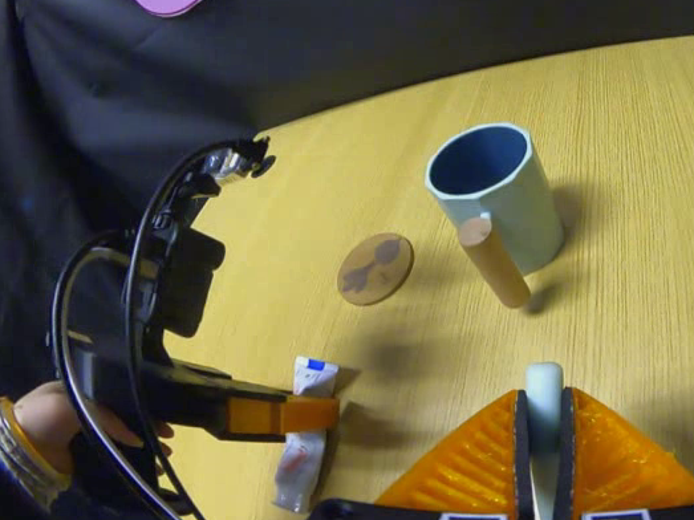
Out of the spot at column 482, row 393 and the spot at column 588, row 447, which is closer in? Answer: spot at column 588, row 447
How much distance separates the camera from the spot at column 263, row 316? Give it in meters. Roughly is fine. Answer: 0.47
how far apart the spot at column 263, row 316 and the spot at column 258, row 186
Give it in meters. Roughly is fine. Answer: 0.30
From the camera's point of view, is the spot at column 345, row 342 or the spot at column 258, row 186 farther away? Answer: spot at column 258, row 186
